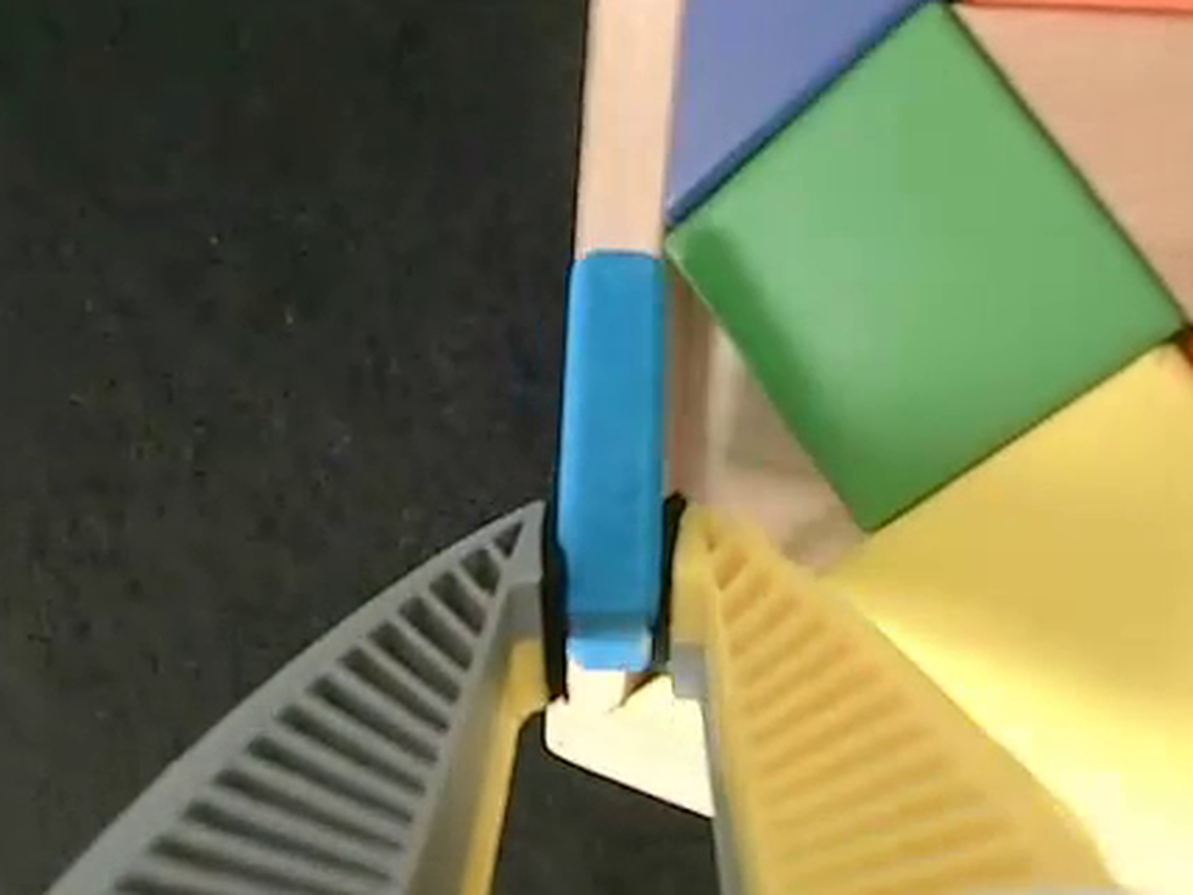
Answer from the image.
Prompt: If the robot kept only the right half of the image, would the green square still be visible?
Response: Yes

Prompt: Which half of the photo would you search to find the green square, left or right?
Response: Right

